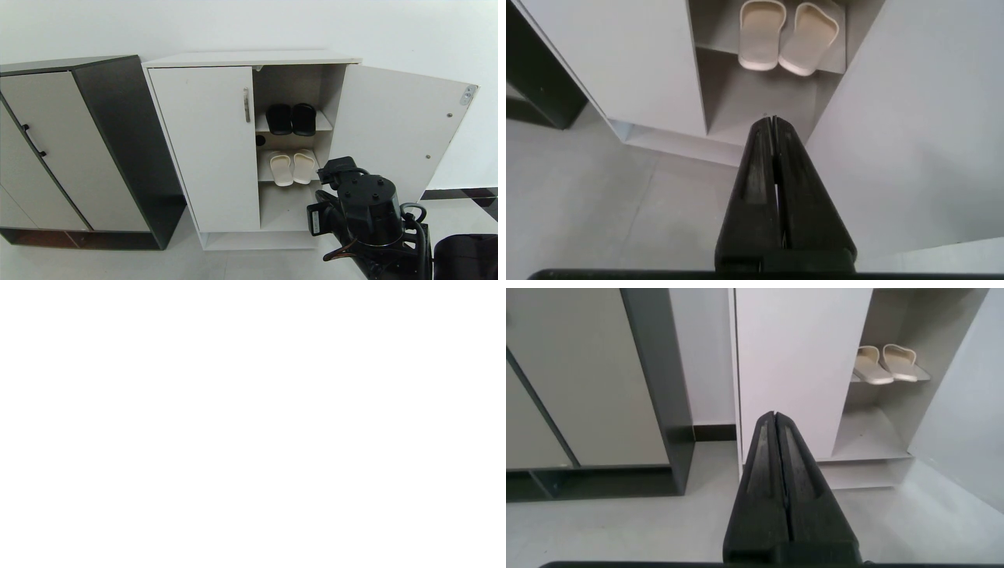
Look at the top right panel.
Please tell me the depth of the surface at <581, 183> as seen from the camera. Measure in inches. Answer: 30.4 inches
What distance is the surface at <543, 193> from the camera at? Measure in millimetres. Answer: 753 millimetres
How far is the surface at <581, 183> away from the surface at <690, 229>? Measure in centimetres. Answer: 36.3 centimetres
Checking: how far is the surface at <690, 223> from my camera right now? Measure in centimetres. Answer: 75.2 centimetres
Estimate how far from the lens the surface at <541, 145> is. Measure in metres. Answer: 0.815 metres
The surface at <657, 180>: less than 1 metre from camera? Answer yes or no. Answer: yes
